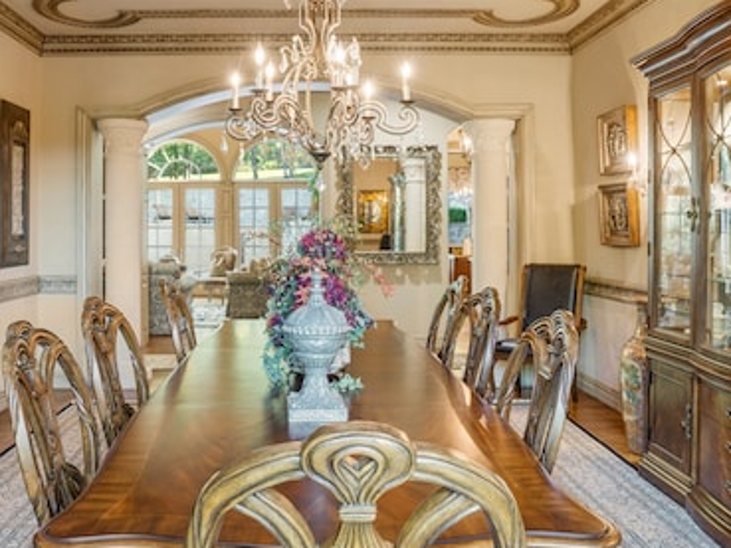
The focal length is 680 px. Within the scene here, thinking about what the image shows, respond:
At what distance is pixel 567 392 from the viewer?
1769 mm

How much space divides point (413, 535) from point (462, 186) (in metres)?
11.5

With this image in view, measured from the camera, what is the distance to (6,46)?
467 centimetres

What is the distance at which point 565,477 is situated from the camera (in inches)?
143

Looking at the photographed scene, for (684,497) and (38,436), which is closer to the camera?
(38,436)

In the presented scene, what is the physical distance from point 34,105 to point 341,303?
13.8ft

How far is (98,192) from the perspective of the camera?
17.8 feet

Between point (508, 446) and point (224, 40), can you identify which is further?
point (224, 40)

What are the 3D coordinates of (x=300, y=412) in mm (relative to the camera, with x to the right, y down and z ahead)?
(-182, 374, 1882)

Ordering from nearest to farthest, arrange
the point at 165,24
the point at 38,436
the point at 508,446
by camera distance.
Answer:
1. the point at 38,436
2. the point at 508,446
3. the point at 165,24

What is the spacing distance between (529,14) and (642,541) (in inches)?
143

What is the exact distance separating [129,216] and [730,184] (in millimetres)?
4258

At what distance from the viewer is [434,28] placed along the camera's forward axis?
5300 millimetres

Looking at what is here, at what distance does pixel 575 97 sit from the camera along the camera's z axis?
551cm

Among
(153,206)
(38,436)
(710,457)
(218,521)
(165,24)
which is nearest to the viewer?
(218,521)

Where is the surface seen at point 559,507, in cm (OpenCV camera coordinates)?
(37, 44, 138)

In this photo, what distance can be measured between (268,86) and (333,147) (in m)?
0.40

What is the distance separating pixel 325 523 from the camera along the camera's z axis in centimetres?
129

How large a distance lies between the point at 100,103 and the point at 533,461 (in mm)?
4838

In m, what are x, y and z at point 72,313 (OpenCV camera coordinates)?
(-2.37, 0.32, 5.38)

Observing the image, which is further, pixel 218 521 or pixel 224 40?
pixel 224 40

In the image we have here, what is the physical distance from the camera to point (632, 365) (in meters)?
3.99

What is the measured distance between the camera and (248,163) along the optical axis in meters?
13.5
